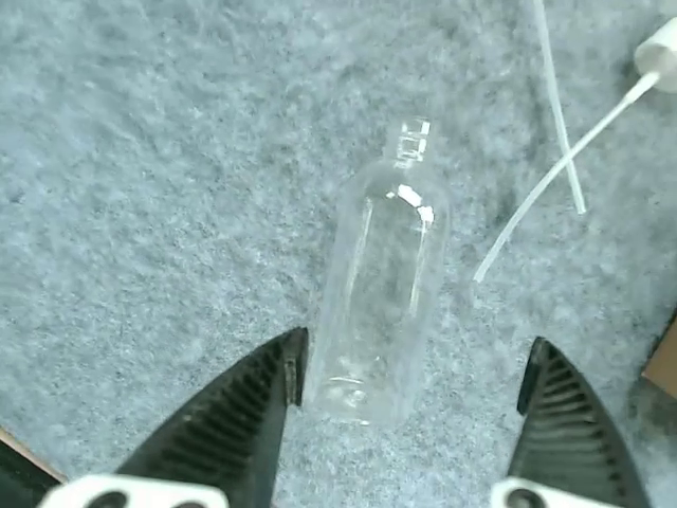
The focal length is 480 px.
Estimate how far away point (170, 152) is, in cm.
18.5
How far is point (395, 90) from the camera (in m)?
0.187
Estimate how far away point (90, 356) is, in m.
0.196
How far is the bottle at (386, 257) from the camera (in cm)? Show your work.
Physical size ≈ 12.9 cm
Endpoints: (356, 420), (413, 118)
Size in the image = √((413 − 356)² + (420 − 118)²) = 307 px
Depth = focal length × physical size / size in the image = 480 × 12.9 / 307 = 20.2 cm
